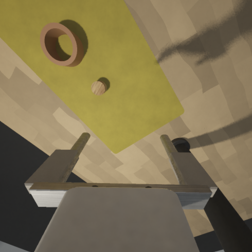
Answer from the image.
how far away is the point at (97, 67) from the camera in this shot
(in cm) 35.7 cm
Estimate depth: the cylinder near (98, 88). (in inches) 14.0 in
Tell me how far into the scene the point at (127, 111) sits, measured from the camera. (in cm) 42.1 cm
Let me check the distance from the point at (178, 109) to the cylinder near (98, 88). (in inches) 11.9 in
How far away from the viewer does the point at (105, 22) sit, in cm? 30.5 cm
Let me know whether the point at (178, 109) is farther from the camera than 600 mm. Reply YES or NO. NO
